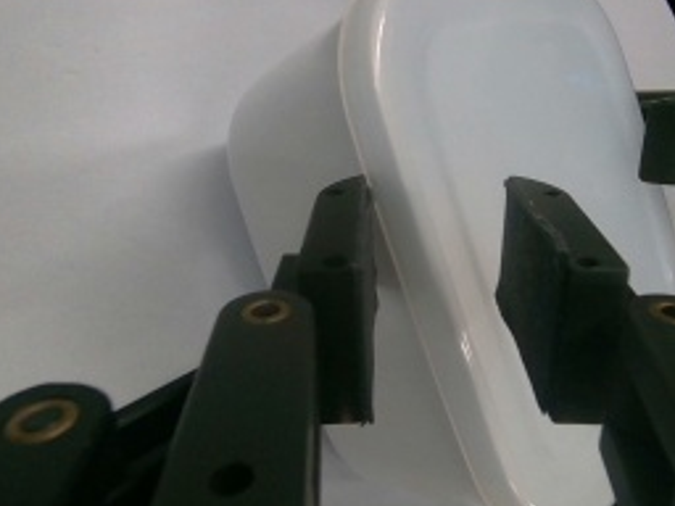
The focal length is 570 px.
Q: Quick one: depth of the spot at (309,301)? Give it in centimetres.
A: The depth is 7.8 centimetres.
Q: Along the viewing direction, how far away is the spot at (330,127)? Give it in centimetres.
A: About 11.6 centimetres from the camera.
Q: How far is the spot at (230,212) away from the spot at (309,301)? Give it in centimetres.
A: My estimate is 9.1 centimetres.
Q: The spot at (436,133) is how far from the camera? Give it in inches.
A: Roughly 4.5 inches.
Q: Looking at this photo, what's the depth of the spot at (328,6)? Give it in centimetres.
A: Roughly 21.4 centimetres from the viewpoint.
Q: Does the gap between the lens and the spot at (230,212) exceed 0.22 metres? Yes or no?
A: No.
